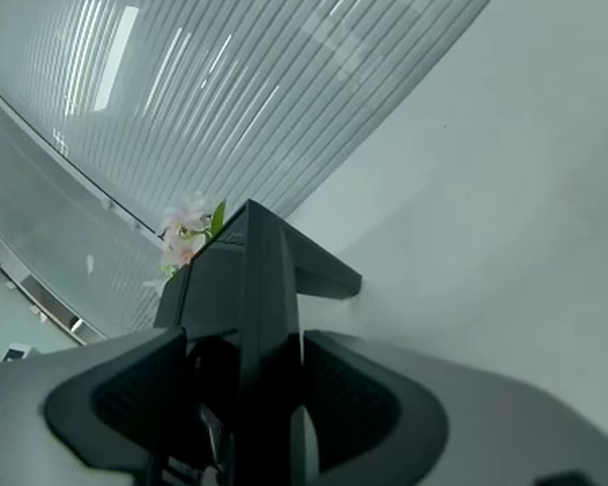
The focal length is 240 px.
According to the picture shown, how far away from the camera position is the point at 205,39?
0.31m

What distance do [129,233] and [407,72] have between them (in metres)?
0.75

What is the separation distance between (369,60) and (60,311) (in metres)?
2.51

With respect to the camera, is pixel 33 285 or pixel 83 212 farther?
pixel 33 285

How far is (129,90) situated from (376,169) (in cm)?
49.5

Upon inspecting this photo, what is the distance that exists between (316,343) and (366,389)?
3.0cm

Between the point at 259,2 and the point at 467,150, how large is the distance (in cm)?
37.2

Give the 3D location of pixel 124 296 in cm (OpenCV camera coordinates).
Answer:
(-67.0, 22.8, 77.6)

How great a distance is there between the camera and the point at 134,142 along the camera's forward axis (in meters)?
0.43

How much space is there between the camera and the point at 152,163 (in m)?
0.46

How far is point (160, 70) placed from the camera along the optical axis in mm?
341

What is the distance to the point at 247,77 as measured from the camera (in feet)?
1.17

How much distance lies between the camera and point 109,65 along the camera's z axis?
0.32 metres

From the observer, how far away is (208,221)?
33.4 cm

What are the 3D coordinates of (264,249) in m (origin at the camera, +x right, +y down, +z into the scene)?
(-0.020, 0.003, 0.123)

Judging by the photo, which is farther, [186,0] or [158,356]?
[186,0]

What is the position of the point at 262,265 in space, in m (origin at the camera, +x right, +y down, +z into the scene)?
(-0.020, 0.011, 0.119)

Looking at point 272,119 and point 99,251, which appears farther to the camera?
point 99,251

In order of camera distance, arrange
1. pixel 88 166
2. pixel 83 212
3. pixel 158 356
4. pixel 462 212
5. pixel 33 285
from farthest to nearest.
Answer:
pixel 33 285 → pixel 83 212 → pixel 88 166 → pixel 462 212 → pixel 158 356

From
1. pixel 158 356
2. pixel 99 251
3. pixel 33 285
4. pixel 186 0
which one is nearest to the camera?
pixel 158 356

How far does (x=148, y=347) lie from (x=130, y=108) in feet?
1.76

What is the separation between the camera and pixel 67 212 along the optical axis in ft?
1.84

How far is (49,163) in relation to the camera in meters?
0.46
